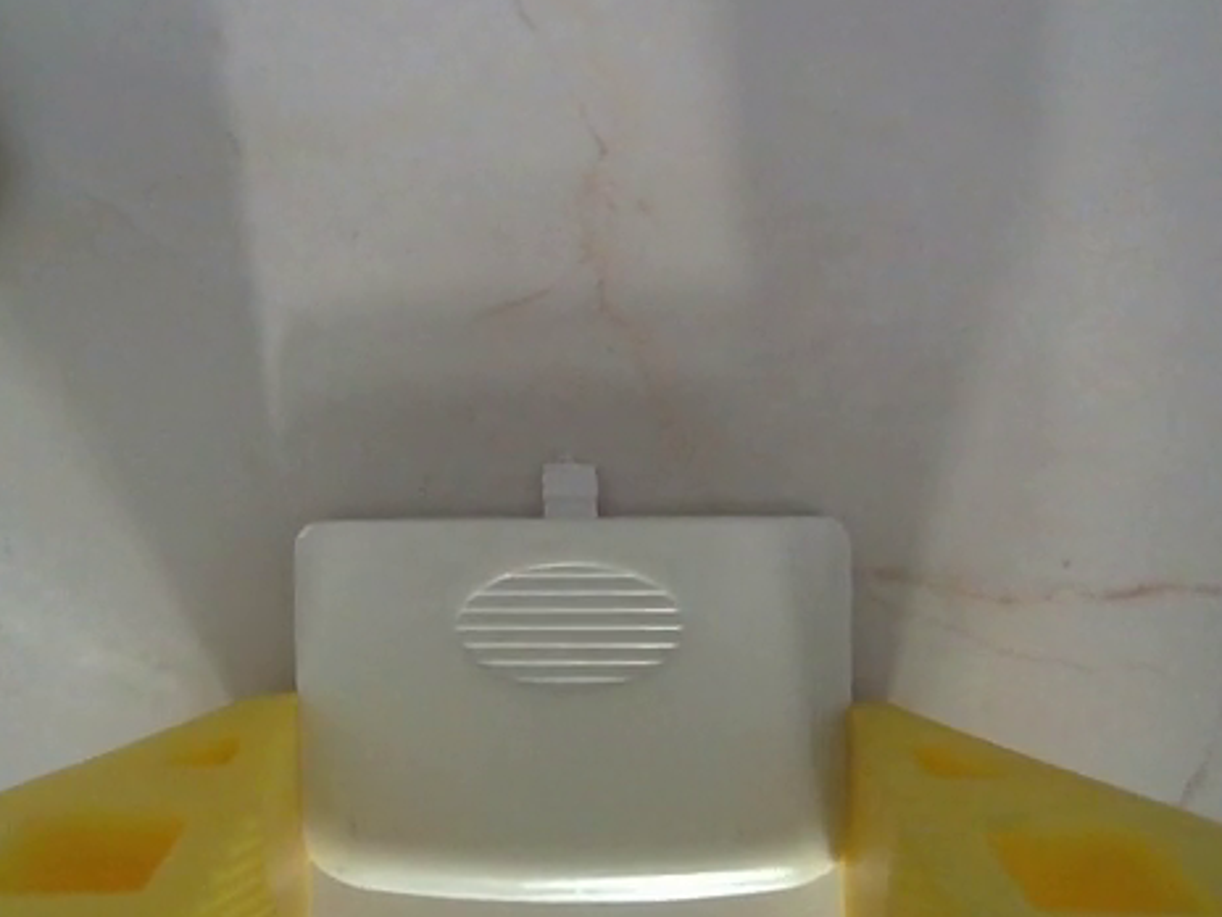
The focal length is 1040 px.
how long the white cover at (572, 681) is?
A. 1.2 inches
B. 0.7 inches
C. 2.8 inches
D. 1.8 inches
D.
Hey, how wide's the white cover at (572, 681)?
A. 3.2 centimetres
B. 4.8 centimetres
A.
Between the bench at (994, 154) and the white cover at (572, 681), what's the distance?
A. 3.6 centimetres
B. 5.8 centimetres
B.
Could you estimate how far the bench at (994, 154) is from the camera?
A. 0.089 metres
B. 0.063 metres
A.
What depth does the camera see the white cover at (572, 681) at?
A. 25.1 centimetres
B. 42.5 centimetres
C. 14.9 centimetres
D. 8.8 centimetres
D.
